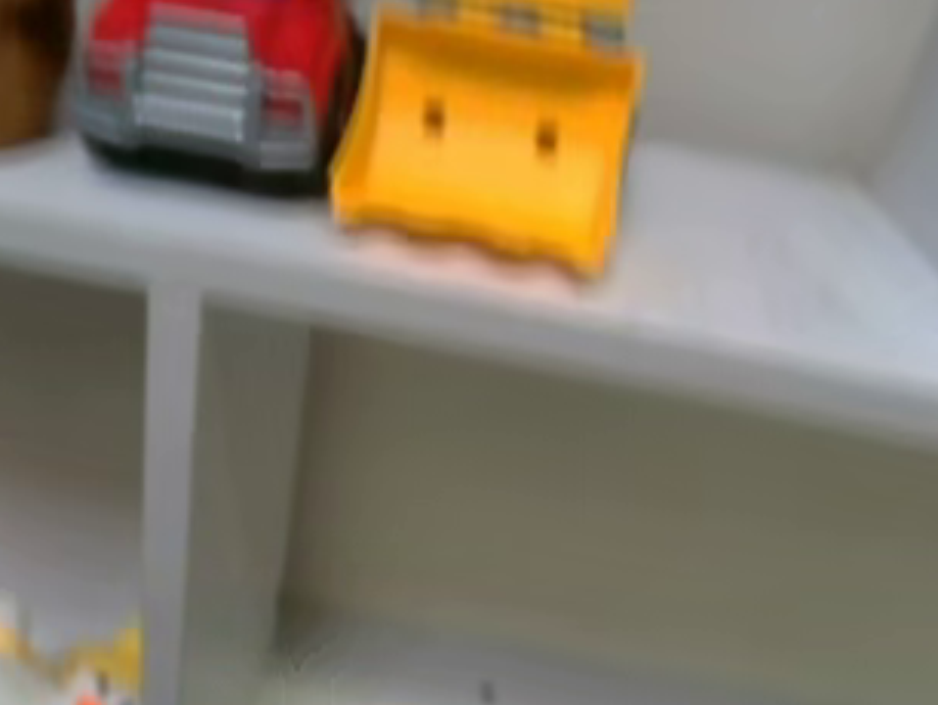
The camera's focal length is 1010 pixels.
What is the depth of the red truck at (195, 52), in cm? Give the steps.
Actual span ≈ 7.3 cm
Edge pixels: (84, 42), (350, 66)
Span in pixels = √((350 − 84)² + (66 − 42)²) = 267 px
Distance from the camera = focal length × actual span / span in pixels = 1010 × 7.3 / 267 = 27.6 cm
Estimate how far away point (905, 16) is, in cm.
38.4
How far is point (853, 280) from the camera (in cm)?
31.1
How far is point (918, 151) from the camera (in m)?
0.370
